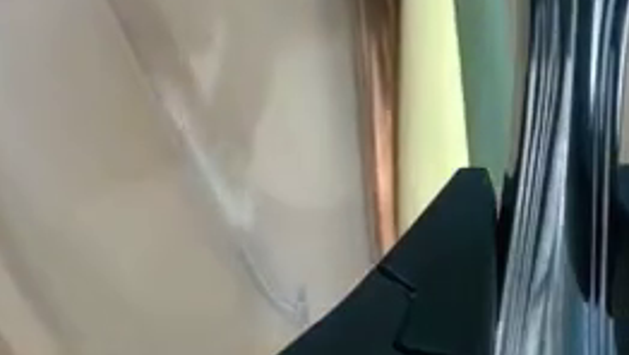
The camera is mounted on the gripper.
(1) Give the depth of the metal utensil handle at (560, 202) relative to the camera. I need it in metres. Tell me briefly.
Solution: Roughly 0.095 m.
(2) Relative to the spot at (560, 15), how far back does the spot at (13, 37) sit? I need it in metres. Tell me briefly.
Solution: The spot at (13, 37) sits 0.112 m further back.
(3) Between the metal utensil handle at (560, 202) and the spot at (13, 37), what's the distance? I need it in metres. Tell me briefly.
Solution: It's about 0.159 m.
